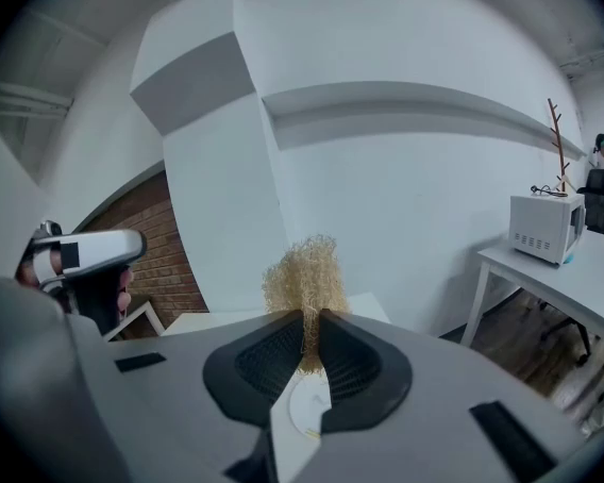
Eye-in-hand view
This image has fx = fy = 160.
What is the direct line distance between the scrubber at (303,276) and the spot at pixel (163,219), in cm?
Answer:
87.5 centimetres
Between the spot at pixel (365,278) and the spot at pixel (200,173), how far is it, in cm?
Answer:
72.4 centimetres
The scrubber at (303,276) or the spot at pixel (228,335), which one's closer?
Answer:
the spot at pixel (228,335)
